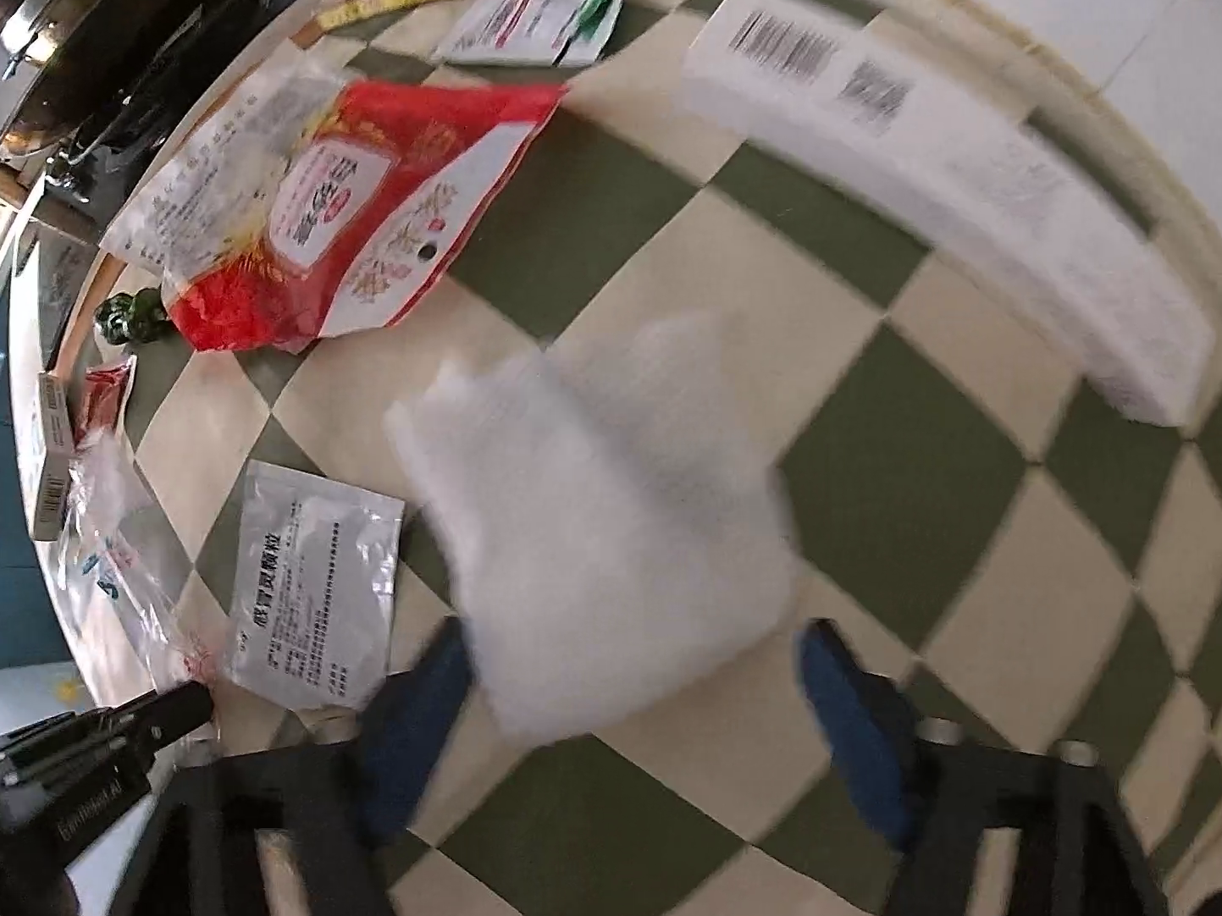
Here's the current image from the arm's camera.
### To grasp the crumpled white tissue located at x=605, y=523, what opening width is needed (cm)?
9 centimetres.

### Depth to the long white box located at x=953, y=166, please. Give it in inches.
4 inches.

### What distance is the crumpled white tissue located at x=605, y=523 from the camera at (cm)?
13 centimetres.

